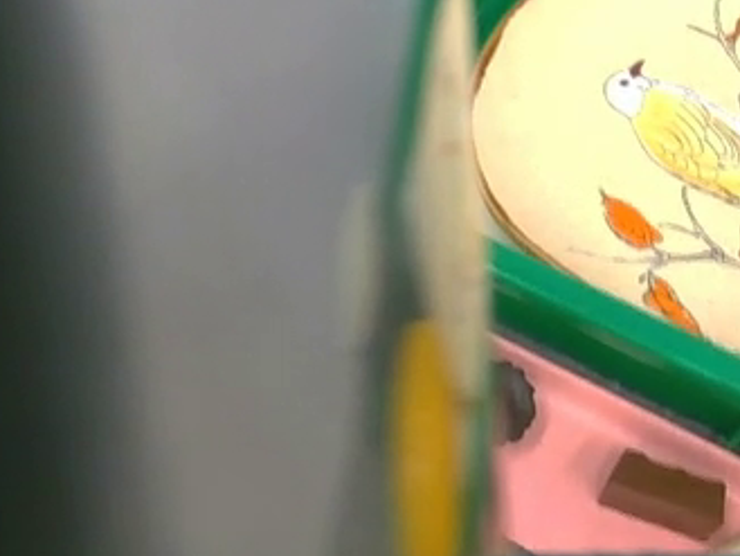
Pick the nearer of pixel <689, 525> and pixel <678, 64>. Reply in plain English.
=> Pretty sure it's pixel <689, 525>.
Find the distance between pixel <687, 48> and the camera. Reply in plain English.
=> The camera is 14.7 in from pixel <687, 48>.
From where this photo was taken, how far away is pixel <682, 7>? Reply in plain English.
=> It's about 15.0 in away.
Tell me how far into the scene pixel <666, 232> sits, measured from the camera. Reply in plain English.
=> About 13.1 in from the camera.
How much distance separates the camera from pixel <516, 467>? Reply in plain English.
=> The depth is 12.3 in.
How far is pixel <734, 496> from where the picture was taken? Reply in plain English.
=> 11.8 in or so.
